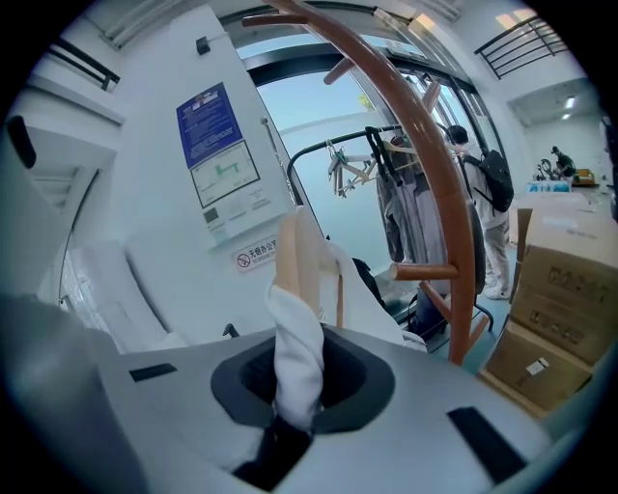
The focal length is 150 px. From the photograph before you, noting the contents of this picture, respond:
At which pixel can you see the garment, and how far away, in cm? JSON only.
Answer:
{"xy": [294, 361], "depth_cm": 7.7}

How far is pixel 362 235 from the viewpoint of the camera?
0.959 m

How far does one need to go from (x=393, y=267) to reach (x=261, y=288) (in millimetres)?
664

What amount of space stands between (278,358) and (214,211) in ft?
2.176

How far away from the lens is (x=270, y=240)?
0.646m

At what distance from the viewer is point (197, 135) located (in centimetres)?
48.7

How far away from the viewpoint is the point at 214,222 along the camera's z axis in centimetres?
57.1

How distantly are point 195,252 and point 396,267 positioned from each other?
792 millimetres

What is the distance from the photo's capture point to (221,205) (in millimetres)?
562

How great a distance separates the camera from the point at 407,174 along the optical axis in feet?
1.830

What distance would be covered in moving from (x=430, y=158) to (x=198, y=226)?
78.0 cm

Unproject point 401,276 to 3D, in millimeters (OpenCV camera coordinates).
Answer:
(84, 25, 120)

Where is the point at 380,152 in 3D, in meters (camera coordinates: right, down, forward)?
(0.325, -0.440, 0.554)

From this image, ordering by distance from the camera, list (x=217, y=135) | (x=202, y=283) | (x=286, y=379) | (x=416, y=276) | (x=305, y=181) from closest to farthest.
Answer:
(x=286, y=379) < (x=416, y=276) < (x=217, y=135) < (x=202, y=283) < (x=305, y=181)

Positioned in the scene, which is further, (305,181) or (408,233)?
(305,181)

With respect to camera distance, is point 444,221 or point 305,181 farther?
point 305,181

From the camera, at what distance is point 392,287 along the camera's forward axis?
133.8 cm

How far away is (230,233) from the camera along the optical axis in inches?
23.13
